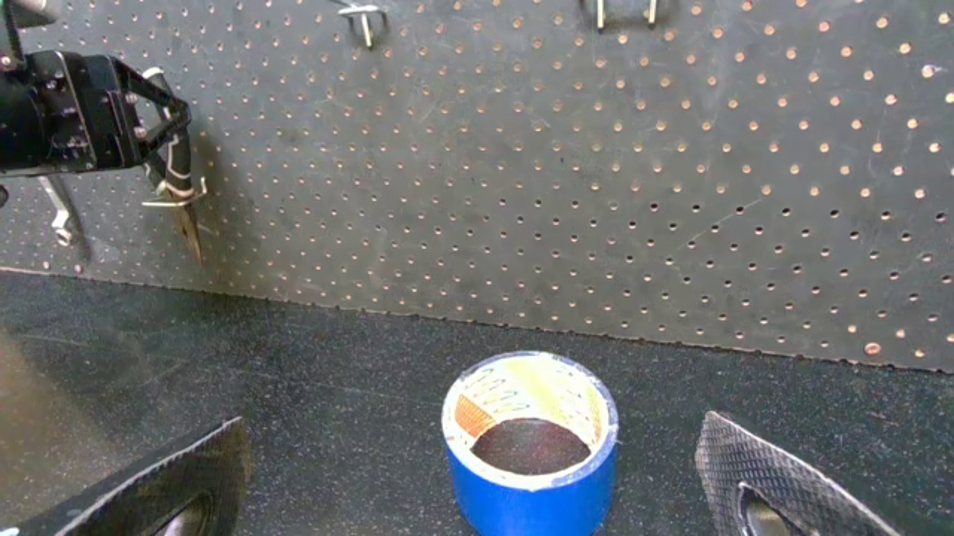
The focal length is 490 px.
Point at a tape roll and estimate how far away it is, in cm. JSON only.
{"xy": [525, 386], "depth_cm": 29.3}
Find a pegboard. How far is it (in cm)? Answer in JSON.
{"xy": [671, 180], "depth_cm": 31.4}
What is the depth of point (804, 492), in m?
0.070
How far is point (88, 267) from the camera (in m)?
0.528
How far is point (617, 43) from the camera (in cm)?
29.2
